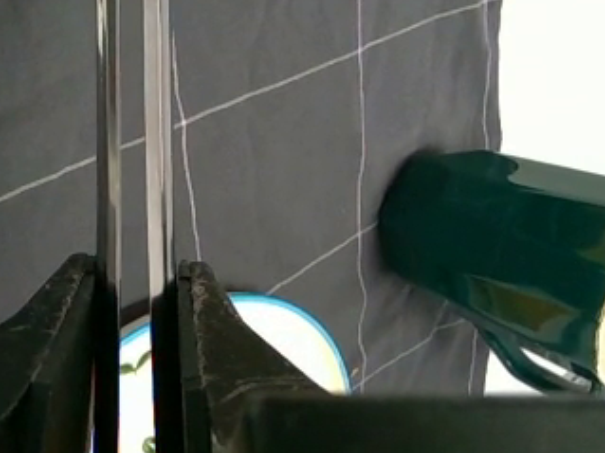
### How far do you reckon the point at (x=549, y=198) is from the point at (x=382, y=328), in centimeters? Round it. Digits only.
12

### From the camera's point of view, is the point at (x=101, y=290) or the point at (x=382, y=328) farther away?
point at (x=382, y=328)

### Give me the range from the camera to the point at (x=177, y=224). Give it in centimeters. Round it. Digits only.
27

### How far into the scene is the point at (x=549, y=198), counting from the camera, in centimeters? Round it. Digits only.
32

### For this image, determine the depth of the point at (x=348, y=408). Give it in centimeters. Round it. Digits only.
3

